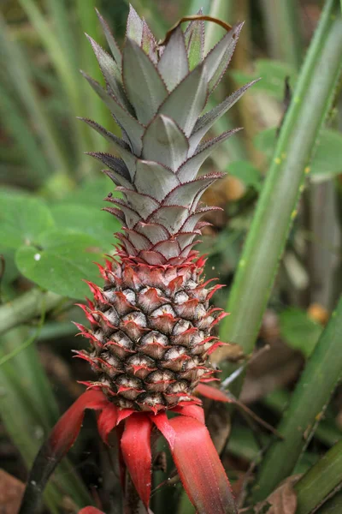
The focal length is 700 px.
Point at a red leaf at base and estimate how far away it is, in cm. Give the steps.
Pixel: (138, 453)
Edge pixels: (135, 414), (146, 507)
Span in pixels = √((146 − 135)² + (507 − 414)²) = 94 px
True span ≈ 6.5 cm
Depth = focal length × true span ÷ span in pixels = 700 × 6.5 ÷ 94 = 48.4 cm
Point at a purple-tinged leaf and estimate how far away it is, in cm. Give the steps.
Pixel: (142, 82)
Edge pixels: (129, 38), (151, 118)
Span in pixels = √((151 − 129)² + (118 − 38)²) = 83 px
True span ≈ 5.4 cm
Depth = focal length × true span ÷ span in pixels = 700 × 5.4 ÷ 83 = 45.5 cm
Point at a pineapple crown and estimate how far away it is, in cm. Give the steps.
Pixel: (162, 134)
Edge pixels: (156, 263), (177, 26)
Span in pixels = √((177 − 156)² + (263 − 26)²) = 238 px
True span ≈ 16.4 cm
Depth = focal length × true span ÷ span in pixels = 700 × 16.4 ÷ 238 = 48.2 cm
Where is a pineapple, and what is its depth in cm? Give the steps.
Pixel: (158, 215)
Edge pixels: (148, 410), (179, 26)
Span in pixels = √((179 − 148)² + (410 − 26)²) = 385 px
True span ≈ 26.9 cm
Depth = focal length × true span ÷ span in pixels = 700 × 26.9 ÷ 385 = 48.9 cm
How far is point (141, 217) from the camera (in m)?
0.49
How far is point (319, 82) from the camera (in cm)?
65.6
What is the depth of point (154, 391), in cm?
49.2
